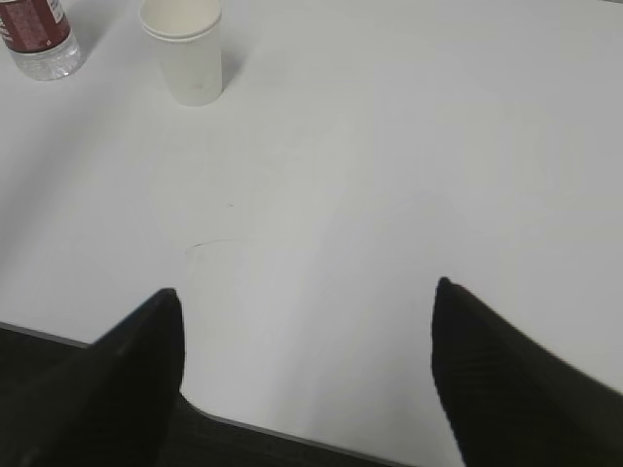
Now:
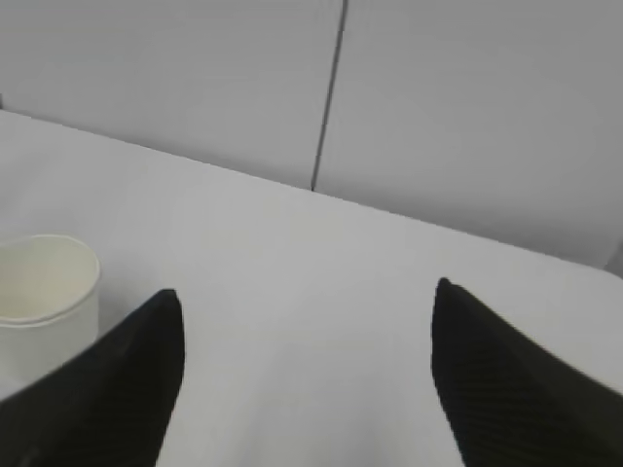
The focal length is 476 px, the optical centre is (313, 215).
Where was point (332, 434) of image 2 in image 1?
[390, 122]
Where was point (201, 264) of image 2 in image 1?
[281, 25]
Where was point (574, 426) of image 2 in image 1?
on the gripper
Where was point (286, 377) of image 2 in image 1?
[355, 93]
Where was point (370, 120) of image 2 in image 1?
out of view
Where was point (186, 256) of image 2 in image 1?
[268, 20]
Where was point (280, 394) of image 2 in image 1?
[352, 102]
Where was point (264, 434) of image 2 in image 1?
[343, 123]
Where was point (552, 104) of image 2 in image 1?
out of view
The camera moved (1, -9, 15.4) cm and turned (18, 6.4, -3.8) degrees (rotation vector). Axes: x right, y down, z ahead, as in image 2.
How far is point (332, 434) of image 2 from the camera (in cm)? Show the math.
Match in image 1: (390, 122)
Lens distortion: small
Corrected for the turn = (390, 122) rotated by (-18, -6.4, 3.8) degrees = (336, 277)
Parallax in y = 277 - 434 = -157 px
Pixels from centre = 277 - 215 = 62 px
Depth = (focal length * move down - pixels from centre * move ahead) / parallax = (476 * (-9) - 62 * 15.4) / (-157) = (-4284 - 954.8) / (-157) = -5238.8 / (-157) = 33.4 cm
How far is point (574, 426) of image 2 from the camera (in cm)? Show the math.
Match in image 1: it moves with the camera, so can't triangulate
Estimated depth: about 6.5 cm
